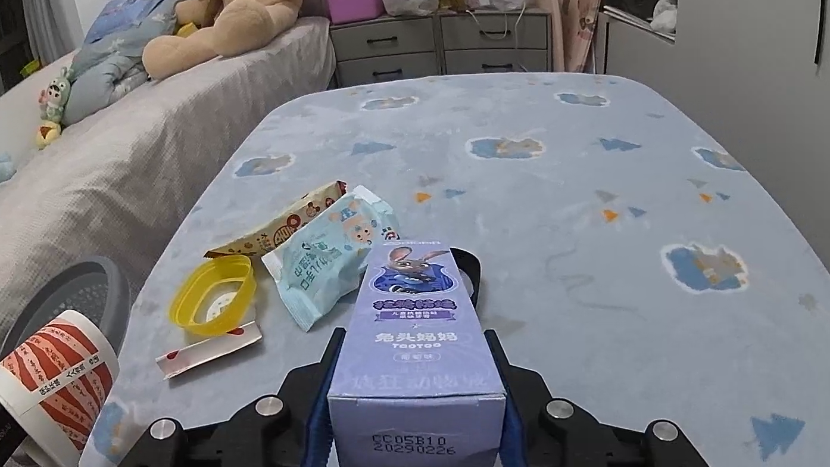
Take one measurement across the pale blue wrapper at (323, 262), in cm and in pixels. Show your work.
True size ≈ 10.5 cm
Edges: (280, 297), (392, 209)
Size in pixels = √((392 − 280)² + (297 − 209)²) = 142 px
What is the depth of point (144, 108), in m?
0.618
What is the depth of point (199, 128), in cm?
68.1
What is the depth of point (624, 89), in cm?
51.0
